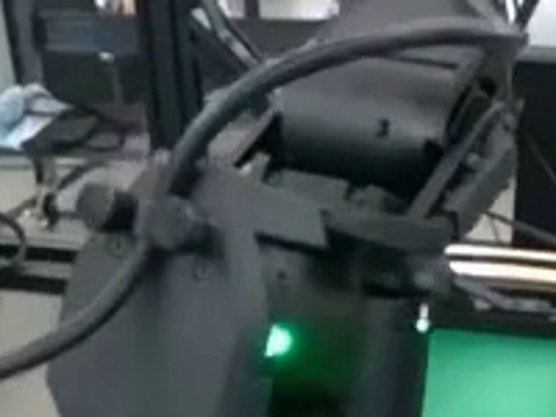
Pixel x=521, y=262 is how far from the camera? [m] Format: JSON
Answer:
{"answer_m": 0.789}
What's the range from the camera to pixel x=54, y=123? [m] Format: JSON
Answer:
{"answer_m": 2.665}
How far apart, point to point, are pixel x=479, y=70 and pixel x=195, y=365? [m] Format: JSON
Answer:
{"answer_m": 0.133}
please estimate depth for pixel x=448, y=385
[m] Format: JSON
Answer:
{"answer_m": 0.625}
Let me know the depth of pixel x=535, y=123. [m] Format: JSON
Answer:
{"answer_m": 1.091}
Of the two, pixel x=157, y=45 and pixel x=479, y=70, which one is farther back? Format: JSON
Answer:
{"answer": "pixel x=157, y=45"}
